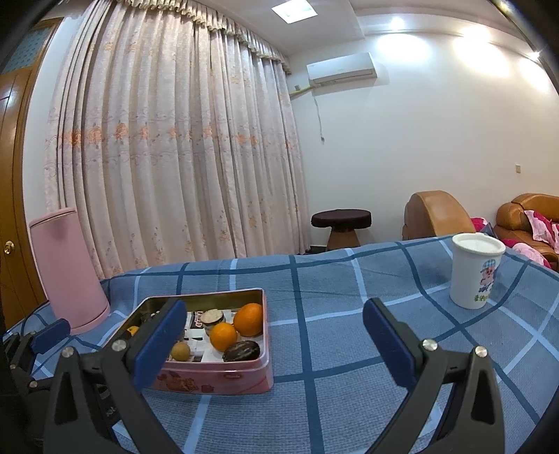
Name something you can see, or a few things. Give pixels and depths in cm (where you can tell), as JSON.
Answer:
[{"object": "tin", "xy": [217, 379], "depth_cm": 16.5}, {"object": "stool", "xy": [340, 218], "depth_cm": 193.2}, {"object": "white lidded cup", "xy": [474, 272]}]

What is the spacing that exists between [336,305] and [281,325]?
91mm

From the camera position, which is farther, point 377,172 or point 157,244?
point 377,172

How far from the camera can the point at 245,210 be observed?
1661 mm

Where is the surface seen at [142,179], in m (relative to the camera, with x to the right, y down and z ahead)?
(-0.709, -0.323, 0.970)

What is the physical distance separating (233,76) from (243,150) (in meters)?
0.723

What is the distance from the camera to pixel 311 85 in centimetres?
211.1

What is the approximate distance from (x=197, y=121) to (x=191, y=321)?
1.364 meters

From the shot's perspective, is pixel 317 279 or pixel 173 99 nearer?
pixel 317 279

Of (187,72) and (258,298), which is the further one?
(187,72)

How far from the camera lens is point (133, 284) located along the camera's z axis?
14.35 inches

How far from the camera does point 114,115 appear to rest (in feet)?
2.459

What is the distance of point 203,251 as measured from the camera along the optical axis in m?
1.362

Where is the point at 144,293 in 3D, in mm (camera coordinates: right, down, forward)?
(-251, 105, 353)

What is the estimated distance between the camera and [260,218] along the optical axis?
6.087ft

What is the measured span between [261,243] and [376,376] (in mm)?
1721

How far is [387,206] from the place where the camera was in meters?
2.177

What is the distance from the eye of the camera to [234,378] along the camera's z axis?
0.540ft
